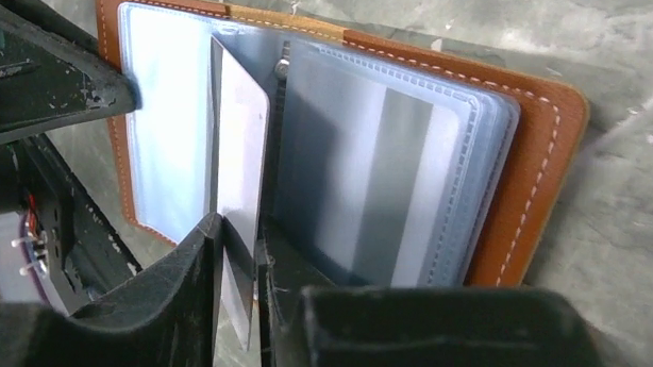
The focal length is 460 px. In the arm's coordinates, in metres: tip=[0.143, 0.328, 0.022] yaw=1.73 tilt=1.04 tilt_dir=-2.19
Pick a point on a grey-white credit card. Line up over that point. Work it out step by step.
Grey-white credit card: at (240, 155)
Going straight down, the gripper lands at: (275, 217)
Gap right in the image ≈ 0.007 m, after correcting for the viewing angle (in raw pixels, the point is left of the landing spot)
Gap up in the image ≈ 0.024 m
Image right, in the arm's axes = (cos(yaw), sin(yaw)) = (cos(1.73), sin(1.73)) = (-0.159, 0.987)
Image up, in the arm's axes = (-sin(yaw), cos(yaw)) = (-0.987, -0.159)
Move = gap right × image right + gap up × image up = 0.007 × (-0.159, 0.987) + 0.024 × (-0.987, -0.159) = (-0.025, 0.003) m
Target = tip + move = (0.143, 0.328) + (-0.025, 0.003) = (0.118, 0.331) m
Distance to move = √((-0.025)² + 0.003²) = 0.025 m
Lined up before the move (within 0.02 m)? 0.025 ≥ 0.02, so no
